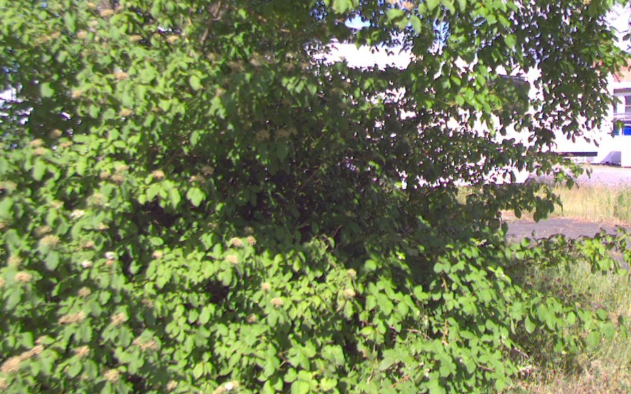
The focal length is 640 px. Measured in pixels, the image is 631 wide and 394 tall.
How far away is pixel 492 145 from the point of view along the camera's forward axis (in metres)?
4.56

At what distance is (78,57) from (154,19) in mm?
587

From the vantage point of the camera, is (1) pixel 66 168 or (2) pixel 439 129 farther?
(2) pixel 439 129

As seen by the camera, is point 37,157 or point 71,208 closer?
point 71,208

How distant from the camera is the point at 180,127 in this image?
261cm

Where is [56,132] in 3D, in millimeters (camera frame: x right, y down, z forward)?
(-1080, -269, 2840)

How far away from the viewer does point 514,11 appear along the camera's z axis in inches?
95.7

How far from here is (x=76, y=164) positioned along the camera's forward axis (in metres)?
2.58

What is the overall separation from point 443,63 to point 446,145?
2.19 metres

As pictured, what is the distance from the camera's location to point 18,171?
235 cm

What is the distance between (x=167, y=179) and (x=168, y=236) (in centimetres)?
124

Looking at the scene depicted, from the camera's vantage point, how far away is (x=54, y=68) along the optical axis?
2.58m

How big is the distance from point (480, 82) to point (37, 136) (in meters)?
1.84

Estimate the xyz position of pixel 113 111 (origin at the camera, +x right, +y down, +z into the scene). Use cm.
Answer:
(-69, -29, 231)

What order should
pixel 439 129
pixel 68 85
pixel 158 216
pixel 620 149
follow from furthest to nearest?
pixel 620 149
pixel 439 129
pixel 158 216
pixel 68 85

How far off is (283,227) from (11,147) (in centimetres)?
165

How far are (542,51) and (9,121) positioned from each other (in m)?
2.32

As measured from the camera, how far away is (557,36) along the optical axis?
9.29ft

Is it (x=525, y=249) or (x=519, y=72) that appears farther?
(x=525, y=249)

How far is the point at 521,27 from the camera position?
2.46 meters

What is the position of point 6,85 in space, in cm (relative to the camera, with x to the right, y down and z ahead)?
(-122, -43, 270)

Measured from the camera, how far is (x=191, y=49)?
106 inches

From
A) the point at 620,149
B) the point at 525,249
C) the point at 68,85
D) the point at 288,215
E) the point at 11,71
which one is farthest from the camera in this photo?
the point at 620,149
